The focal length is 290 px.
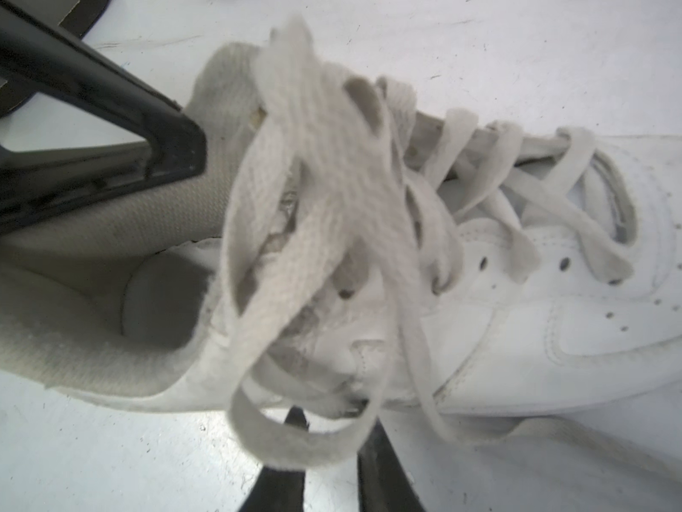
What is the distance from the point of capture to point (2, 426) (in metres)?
0.172

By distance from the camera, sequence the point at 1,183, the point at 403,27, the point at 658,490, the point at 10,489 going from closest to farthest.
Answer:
the point at 1,183
the point at 658,490
the point at 10,489
the point at 403,27

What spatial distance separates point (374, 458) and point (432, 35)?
259 millimetres

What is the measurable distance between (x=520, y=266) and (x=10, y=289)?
14.6 cm

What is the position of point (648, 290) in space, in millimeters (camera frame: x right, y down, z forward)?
(92, 10, 88)

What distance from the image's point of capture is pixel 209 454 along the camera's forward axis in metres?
0.149

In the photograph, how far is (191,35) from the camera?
0.276 m

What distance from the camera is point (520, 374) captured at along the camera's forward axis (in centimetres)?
9.6

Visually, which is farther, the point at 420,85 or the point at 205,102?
the point at 420,85

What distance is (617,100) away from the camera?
0.177 meters

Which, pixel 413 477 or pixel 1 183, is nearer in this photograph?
pixel 1 183

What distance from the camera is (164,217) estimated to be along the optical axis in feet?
0.346

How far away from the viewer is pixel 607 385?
9.8 cm

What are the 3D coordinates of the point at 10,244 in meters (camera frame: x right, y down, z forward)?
(-0.097, -0.003, 0.080)

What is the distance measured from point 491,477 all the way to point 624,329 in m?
0.081

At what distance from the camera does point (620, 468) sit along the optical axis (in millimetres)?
122

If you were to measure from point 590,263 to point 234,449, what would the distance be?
170 mm

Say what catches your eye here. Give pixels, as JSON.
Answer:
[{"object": "insole", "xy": [164, 305]}]
